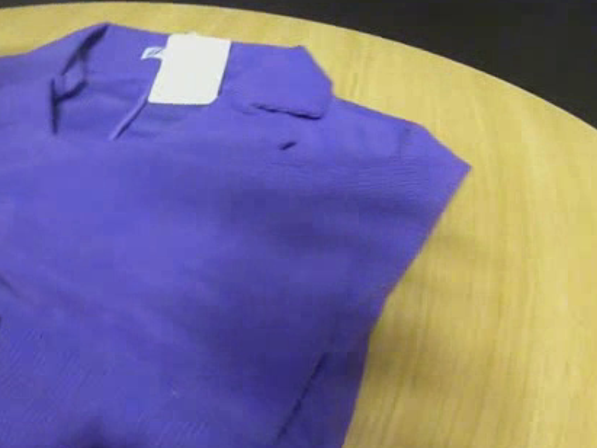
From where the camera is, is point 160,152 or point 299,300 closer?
point 299,300

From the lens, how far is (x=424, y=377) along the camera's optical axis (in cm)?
20.6

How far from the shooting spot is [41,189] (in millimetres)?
224

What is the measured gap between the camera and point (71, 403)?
6.22 inches

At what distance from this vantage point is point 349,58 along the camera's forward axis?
39.3 centimetres

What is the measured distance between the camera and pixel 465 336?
0.226 meters

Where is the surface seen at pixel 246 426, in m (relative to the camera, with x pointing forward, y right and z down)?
(0.167, -0.017, 0.089)

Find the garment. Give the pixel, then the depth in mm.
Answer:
(93, 253), 199 mm

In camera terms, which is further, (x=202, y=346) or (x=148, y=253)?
(x=148, y=253)

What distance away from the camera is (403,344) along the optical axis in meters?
0.215

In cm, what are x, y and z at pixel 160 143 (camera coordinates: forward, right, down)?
(26.7, -7.7, -5.6)

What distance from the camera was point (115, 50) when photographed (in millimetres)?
350

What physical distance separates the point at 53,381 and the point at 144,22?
399 mm

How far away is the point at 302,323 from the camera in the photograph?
0.198m

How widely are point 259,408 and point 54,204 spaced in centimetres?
15.4

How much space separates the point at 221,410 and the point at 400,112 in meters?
0.278

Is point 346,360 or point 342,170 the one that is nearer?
point 346,360

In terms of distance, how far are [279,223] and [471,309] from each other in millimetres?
113
